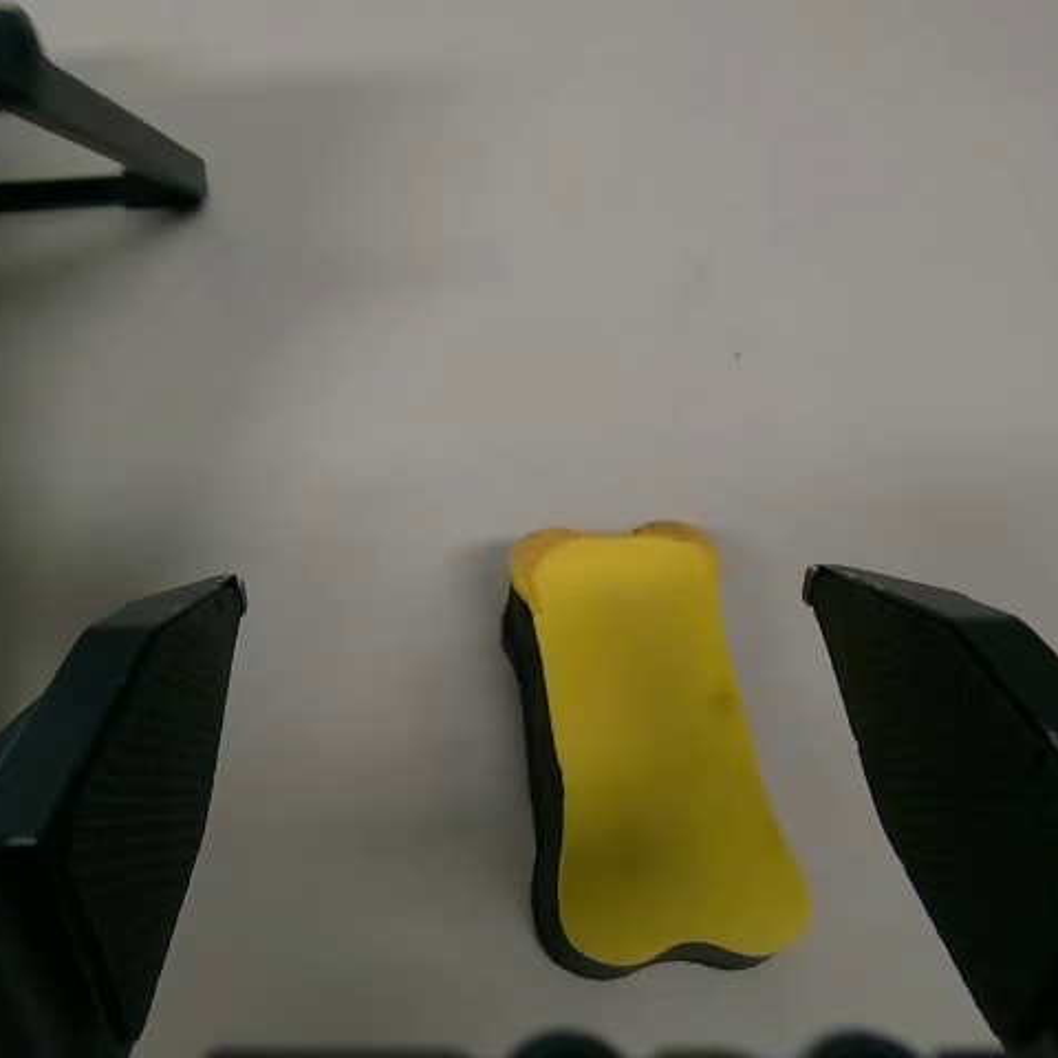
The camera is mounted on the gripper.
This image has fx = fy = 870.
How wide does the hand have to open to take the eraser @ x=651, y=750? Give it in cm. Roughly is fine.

Somewhere near 4 cm.

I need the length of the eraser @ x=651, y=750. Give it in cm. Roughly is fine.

Maybe 7 cm.

